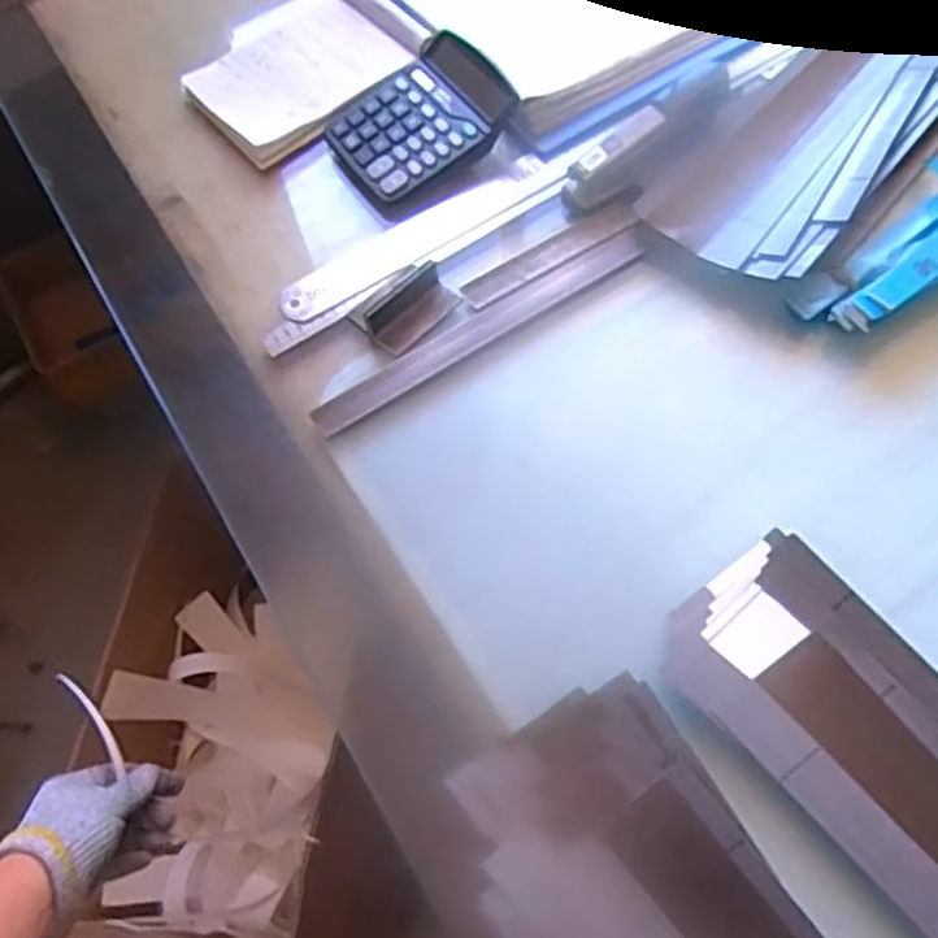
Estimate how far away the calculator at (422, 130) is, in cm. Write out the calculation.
Edge pixels: (352, 182), (494, 64)
True size ≈ 16.1 cm
Apparent size = √((494 - 352)² + (182 - 64)²) = 185 px
Focal length ≈ 840 px
Distance = focal length × true size / apparent size = 840 × 16.1 / 185 = 73.1 cm
